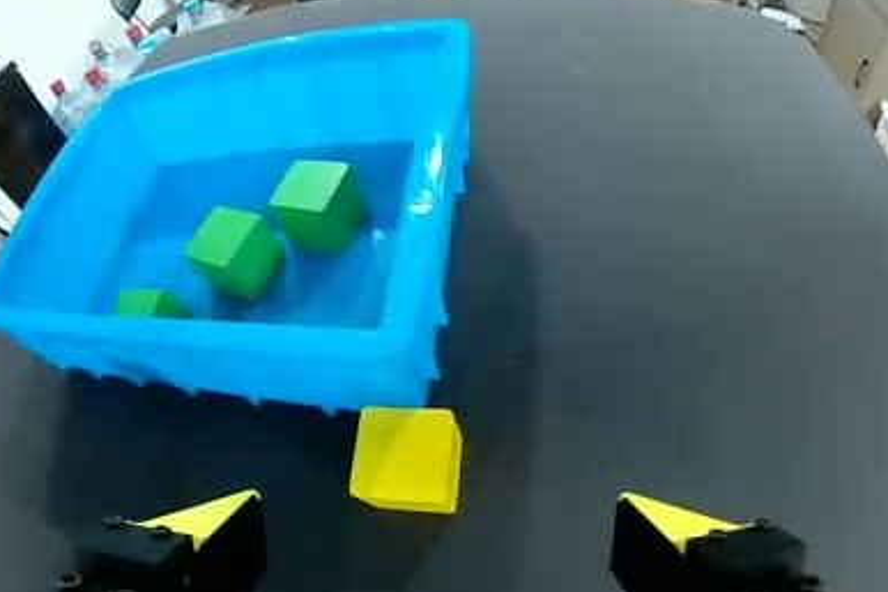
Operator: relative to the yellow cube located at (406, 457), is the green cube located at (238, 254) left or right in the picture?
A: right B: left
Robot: B
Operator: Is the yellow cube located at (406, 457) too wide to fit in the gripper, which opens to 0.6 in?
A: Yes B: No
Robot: A
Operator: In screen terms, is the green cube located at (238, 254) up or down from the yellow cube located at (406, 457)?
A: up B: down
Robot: A
